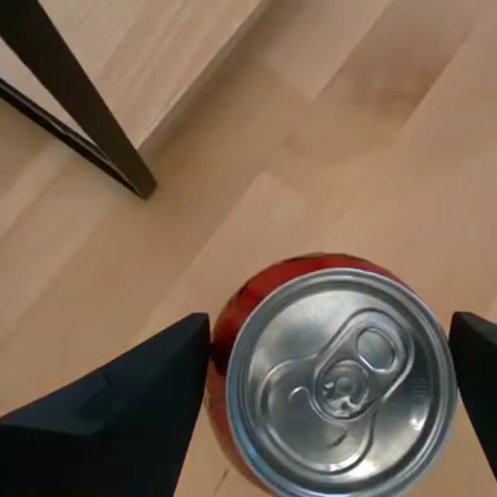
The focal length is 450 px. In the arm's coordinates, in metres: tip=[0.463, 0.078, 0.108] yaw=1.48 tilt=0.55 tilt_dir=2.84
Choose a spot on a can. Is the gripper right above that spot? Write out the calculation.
Can: at (333, 394)
Where the gripper would land: (325, 331)
Offset right in the picture ≈ -0.001 m
Offset up in the picture ≈ -0.014 m
Picture right, in the arm's axes = (cos(yaw), sin(yaw)) = (cos(1.48), sin(1.48)) = (0.091, 0.996)
Picture up, in the arm's axes = (-sin(yaw), cos(yaw)) = (-0.996, 0.091)
Move = offset right · picture right + offset up · picture up = -0.001 · (0.091, 0.996) + (-0.014) · (-0.996, 0.091) = (0.014, -0.002) m
New position = tip + move = (0.463, 0.078) + (0.014, -0.002) = (0.477, 0.076) m
Length of the move = √(0.014² + (-0.002)²) = 0.014 m
Lined up (within 0.02 m)? 0.014 < 0.02, so yes
